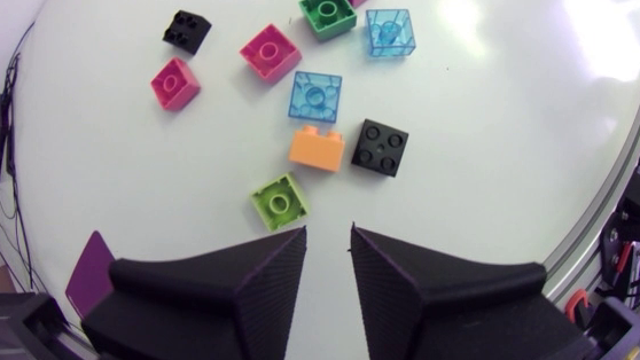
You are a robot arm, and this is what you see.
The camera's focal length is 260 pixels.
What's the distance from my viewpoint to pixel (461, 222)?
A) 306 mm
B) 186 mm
B) 186 mm

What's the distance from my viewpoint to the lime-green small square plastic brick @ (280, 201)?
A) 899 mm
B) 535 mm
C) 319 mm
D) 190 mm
D) 190 mm

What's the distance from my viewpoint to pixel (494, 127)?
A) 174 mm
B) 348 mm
A) 174 mm

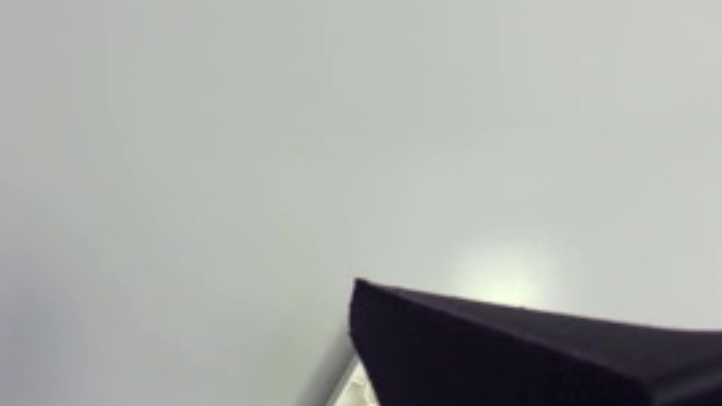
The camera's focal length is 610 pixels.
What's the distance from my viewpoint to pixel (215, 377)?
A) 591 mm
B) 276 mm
B) 276 mm

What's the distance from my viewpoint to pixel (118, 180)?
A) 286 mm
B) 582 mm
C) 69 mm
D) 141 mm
A) 286 mm

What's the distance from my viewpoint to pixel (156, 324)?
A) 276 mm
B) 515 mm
A) 276 mm

